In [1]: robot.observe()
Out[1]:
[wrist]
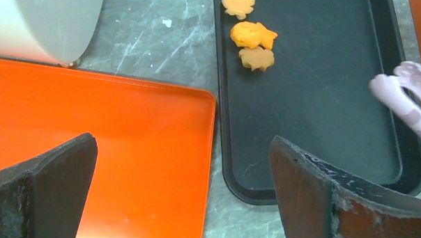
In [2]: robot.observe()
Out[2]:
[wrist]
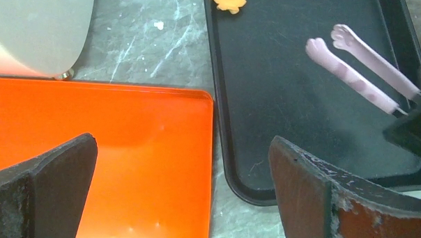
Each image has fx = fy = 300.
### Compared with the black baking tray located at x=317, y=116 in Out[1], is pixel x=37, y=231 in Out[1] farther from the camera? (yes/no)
No

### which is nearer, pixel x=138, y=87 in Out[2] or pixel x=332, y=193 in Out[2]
Pixel x=332, y=193 in Out[2]

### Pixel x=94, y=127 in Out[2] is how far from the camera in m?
0.338 m

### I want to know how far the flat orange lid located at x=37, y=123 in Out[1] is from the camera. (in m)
0.330 m

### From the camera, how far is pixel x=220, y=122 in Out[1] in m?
0.343 m

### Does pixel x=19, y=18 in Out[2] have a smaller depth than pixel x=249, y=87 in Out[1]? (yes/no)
Yes

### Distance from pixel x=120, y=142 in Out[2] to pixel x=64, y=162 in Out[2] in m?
0.229 m

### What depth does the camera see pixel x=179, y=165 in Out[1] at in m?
0.342 m

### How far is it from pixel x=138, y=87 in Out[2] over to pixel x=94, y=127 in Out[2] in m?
0.068 m

